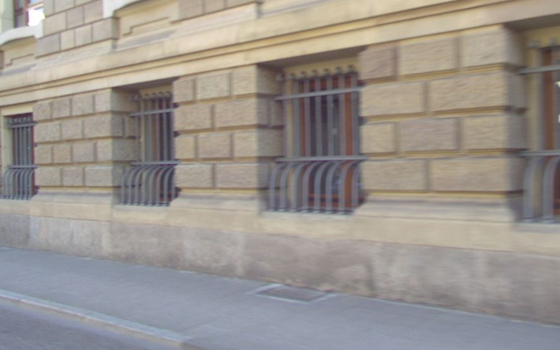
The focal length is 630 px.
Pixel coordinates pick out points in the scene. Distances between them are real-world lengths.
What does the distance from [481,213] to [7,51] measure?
10.3 metres

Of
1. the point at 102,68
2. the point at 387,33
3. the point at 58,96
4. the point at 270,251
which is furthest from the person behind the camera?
the point at 58,96

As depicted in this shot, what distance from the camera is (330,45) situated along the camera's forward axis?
278 inches

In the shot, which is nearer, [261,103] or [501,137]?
[501,137]

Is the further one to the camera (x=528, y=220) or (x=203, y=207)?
(x=203, y=207)

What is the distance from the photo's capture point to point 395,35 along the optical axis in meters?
6.53

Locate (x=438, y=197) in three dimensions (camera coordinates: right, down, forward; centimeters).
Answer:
(159, 22, 628)

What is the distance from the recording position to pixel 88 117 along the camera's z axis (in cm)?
1049

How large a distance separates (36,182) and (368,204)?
23.9ft

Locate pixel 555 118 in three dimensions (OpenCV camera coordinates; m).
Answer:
(2.74, -0.54, 6.17)

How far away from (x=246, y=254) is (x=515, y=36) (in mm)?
4035

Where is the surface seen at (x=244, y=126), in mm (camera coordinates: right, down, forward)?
(-445, -593, 8046)

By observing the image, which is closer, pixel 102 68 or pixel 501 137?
pixel 501 137

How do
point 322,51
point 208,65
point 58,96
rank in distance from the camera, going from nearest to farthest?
1. point 322,51
2. point 208,65
3. point 58,96

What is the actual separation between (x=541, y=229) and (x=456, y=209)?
86 cm

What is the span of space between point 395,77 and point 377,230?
1559 mm

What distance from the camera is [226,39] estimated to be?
8.11 m

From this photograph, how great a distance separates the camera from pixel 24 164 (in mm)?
12567

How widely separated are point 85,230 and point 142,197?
42.1 inches

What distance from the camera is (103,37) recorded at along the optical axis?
1031 cm

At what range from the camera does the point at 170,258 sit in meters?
8.96

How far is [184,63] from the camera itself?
880 centimetres

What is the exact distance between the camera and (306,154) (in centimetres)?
838
